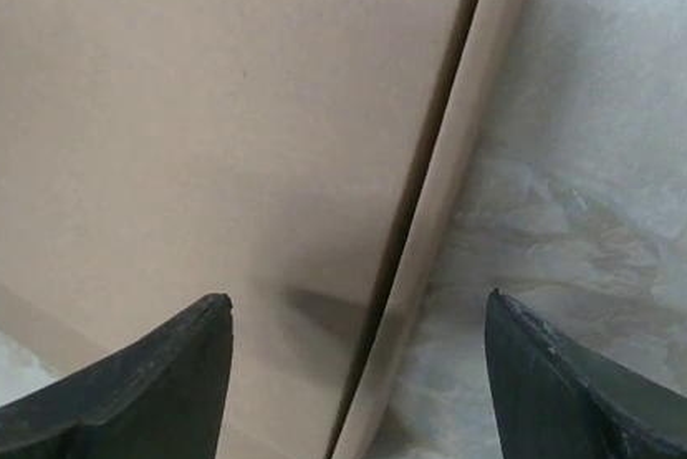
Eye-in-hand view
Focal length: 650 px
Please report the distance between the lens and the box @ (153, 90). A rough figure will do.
16 cm.
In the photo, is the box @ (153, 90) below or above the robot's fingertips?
Above.
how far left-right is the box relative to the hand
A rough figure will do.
5 cm to the left.
